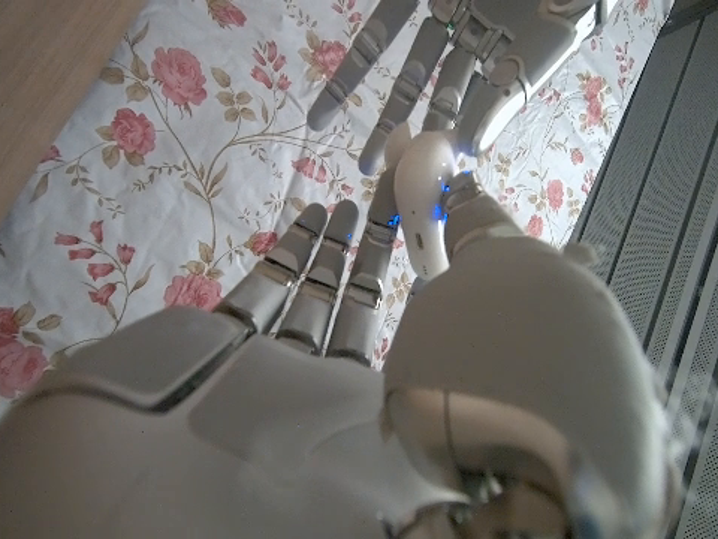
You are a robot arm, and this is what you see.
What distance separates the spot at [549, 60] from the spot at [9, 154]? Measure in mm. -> 461
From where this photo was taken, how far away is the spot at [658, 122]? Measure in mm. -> 1405
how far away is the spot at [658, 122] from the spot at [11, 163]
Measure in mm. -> 2035
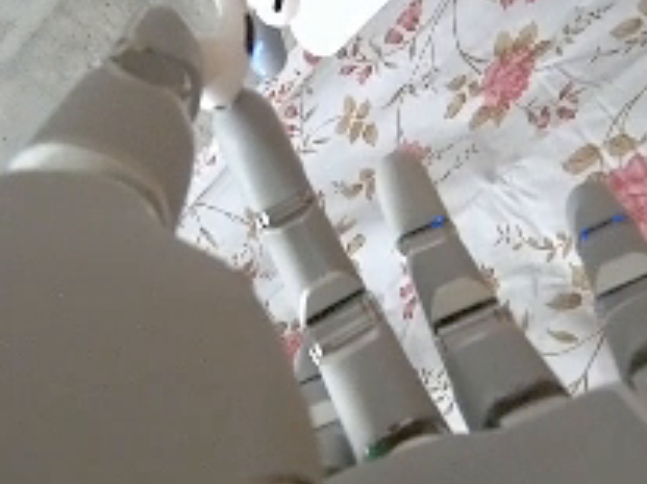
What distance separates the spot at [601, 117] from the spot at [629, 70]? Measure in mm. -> 41
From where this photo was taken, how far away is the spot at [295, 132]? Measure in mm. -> 841
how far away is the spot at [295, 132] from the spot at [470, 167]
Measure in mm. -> 275
